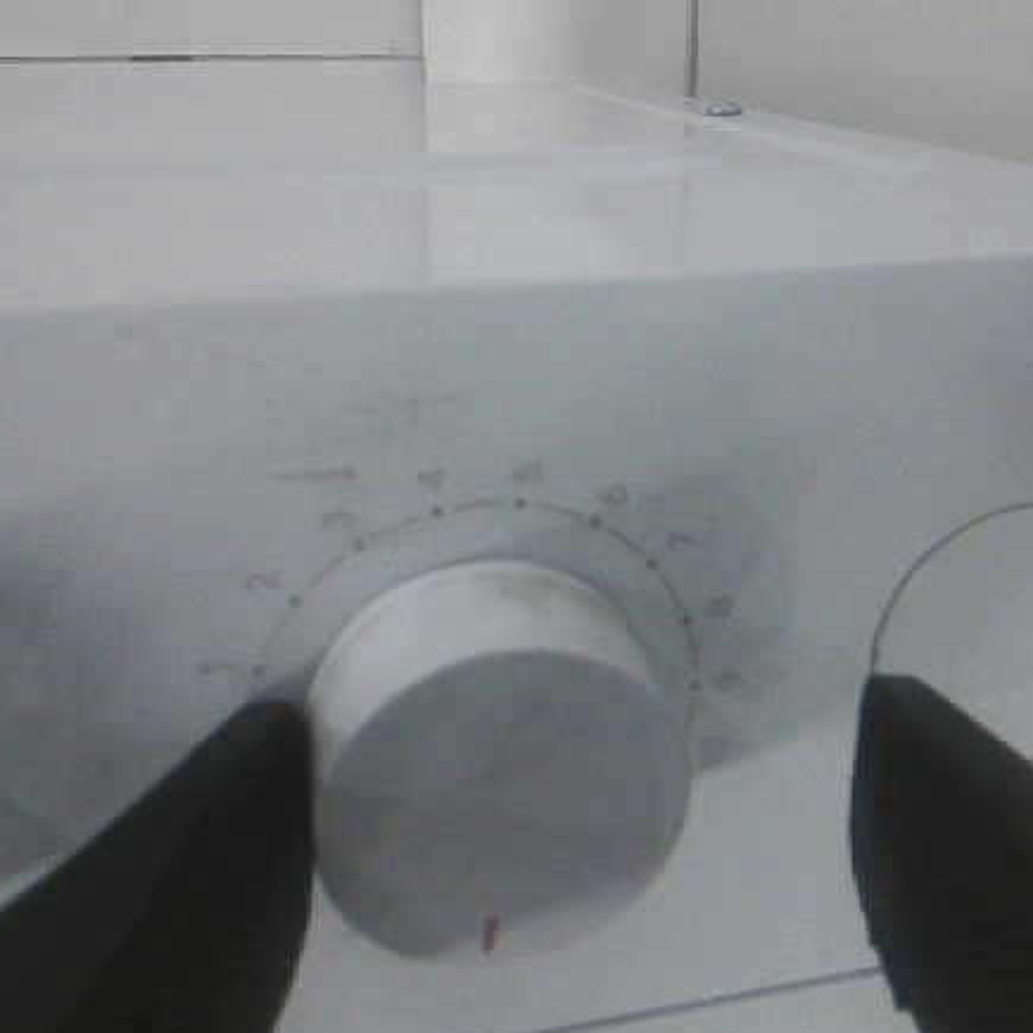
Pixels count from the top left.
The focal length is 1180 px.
From this photo, how wide is the white numbered dial, in millimeters?
36
